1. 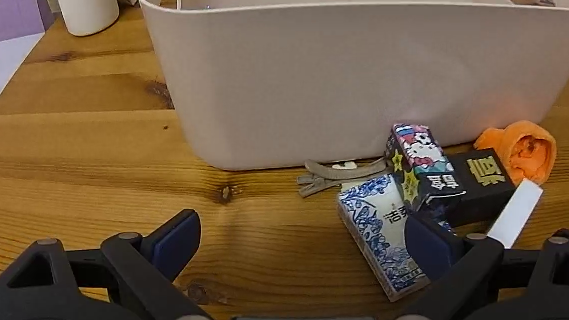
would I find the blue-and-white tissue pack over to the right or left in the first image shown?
Right

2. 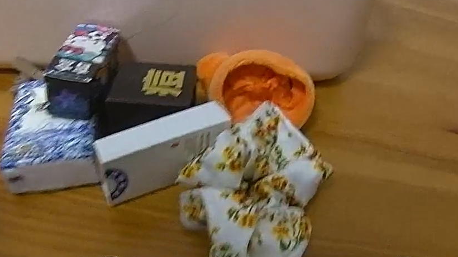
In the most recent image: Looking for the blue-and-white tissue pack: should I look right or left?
Left

